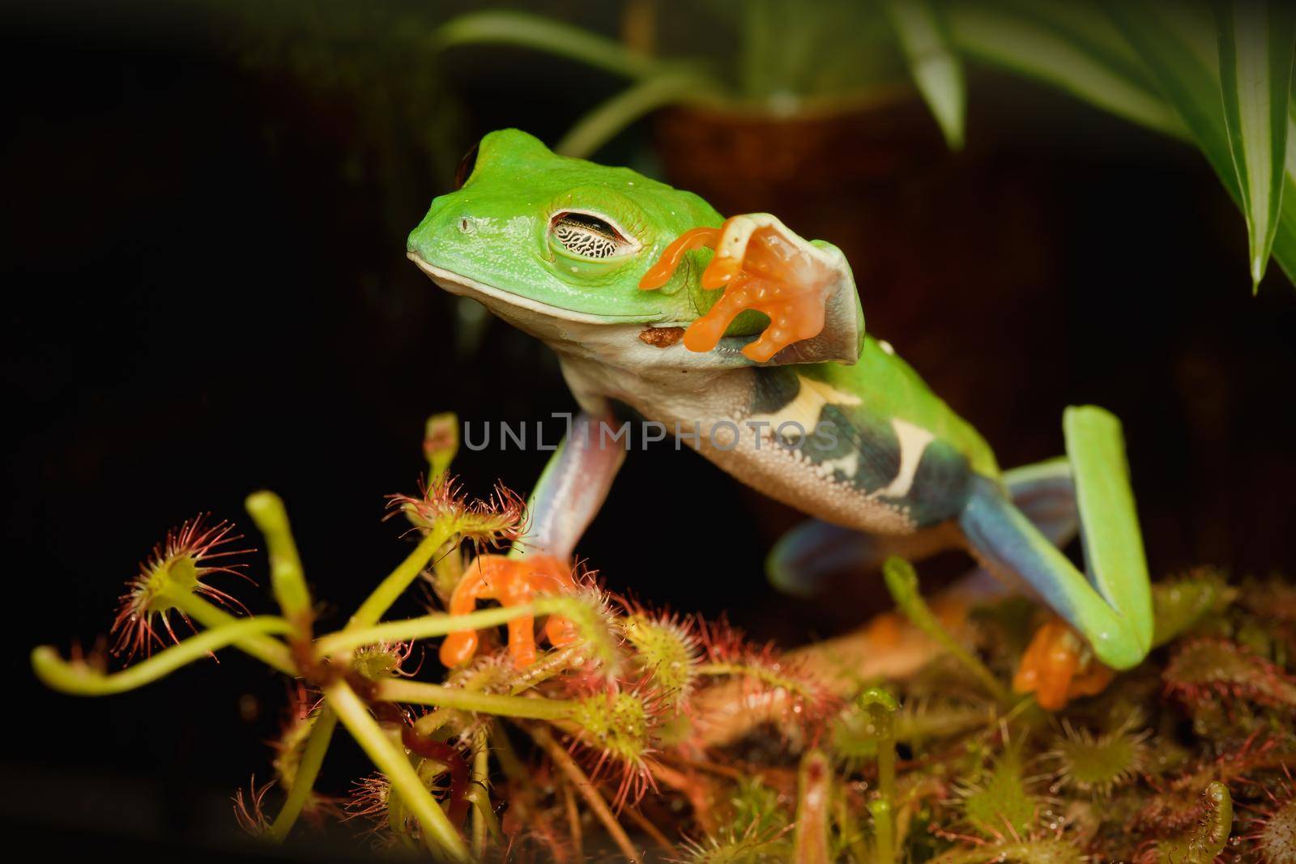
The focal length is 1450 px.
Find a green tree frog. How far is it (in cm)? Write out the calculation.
Position in the image: (771, 399)
Opposite edges: (434, 202), (1150, 617)
Span in pixels = √((1150 − 434)² + (617 − 202)²) = 828 px
Physical span ≈ 6.3 cm
Depth = focal length × physical span ÷ span in pixels = 1450 × 6.3 ÷ 828 = 11.0 cm
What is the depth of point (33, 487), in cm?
10.4
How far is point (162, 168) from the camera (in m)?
0.113
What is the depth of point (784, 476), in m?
0.114
